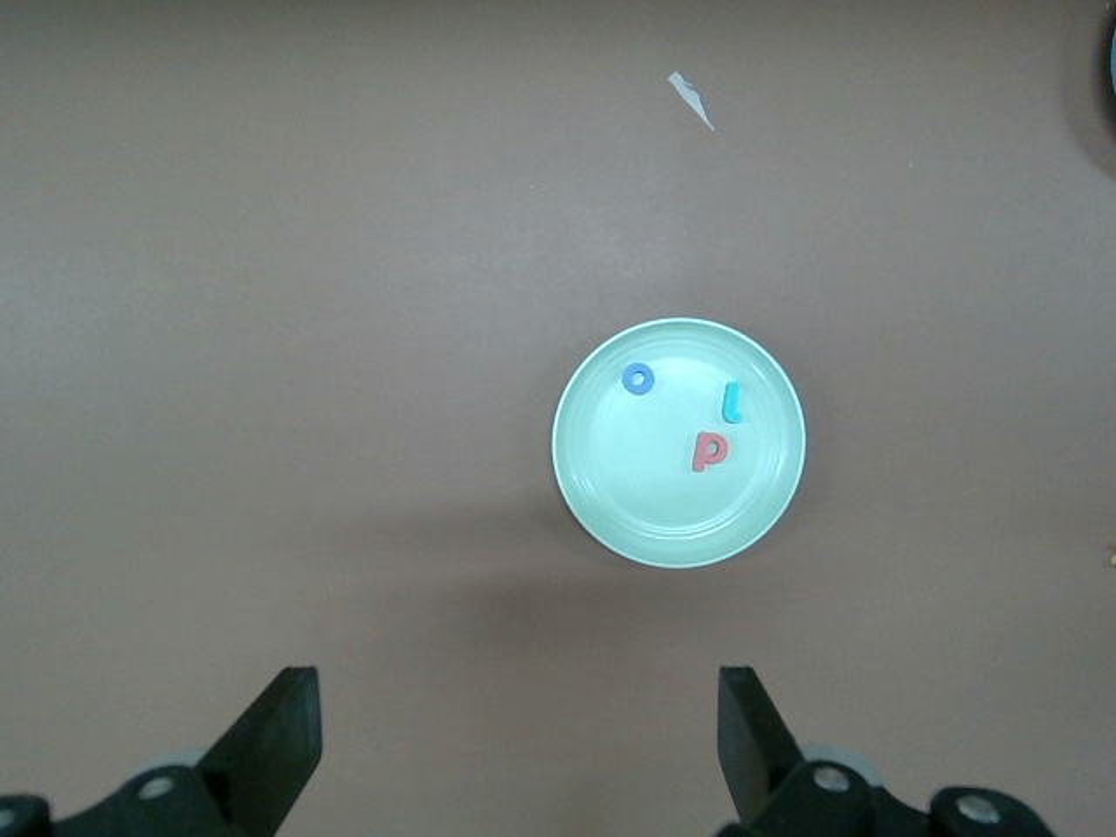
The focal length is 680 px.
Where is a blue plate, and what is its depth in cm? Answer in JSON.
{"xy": [680, 428], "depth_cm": 54.7}
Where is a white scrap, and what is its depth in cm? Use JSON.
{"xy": [675, 79], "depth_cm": 52.7}
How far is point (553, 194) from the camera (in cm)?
53.7
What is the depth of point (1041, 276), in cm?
53.7
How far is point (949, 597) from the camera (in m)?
0.564
